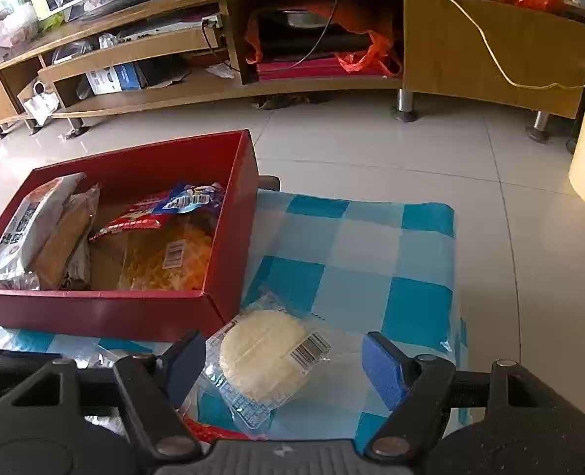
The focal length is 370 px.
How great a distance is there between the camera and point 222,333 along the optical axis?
8.91 inches

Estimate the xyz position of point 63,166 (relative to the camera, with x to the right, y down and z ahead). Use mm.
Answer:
(-260, -84, 354)

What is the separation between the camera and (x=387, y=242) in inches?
12.09

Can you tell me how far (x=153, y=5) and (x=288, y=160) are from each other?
53.0 cm

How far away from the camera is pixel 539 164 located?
719 mm

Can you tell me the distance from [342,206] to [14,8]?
1.739 meters

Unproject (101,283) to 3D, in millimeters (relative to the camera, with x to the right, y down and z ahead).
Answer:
(-180, 42, 312)

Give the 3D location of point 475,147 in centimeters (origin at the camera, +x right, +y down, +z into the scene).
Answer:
(43.5, -21.8, 77.7)

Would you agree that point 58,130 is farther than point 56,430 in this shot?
Yes

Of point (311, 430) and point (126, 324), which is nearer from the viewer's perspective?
point (311, 430)

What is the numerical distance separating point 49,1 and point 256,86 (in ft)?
2.910

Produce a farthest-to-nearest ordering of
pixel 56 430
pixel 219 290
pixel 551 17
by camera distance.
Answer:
1. pixel 551 17
2. pixel 219 290
3. pixel 56 430

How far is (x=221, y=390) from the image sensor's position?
21.6cm

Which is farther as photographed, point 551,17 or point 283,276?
point 551,17

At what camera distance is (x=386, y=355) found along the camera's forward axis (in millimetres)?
106

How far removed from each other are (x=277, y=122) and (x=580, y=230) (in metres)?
0.777

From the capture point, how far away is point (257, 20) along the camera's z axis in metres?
0.753

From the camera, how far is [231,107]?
3.357 ft

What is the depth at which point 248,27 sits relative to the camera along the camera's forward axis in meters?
0.755

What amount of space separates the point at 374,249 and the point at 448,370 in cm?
22.0

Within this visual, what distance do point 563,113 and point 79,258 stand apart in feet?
3.008

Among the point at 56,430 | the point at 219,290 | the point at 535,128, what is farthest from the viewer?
the point at 535,128

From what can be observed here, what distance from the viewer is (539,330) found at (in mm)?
480
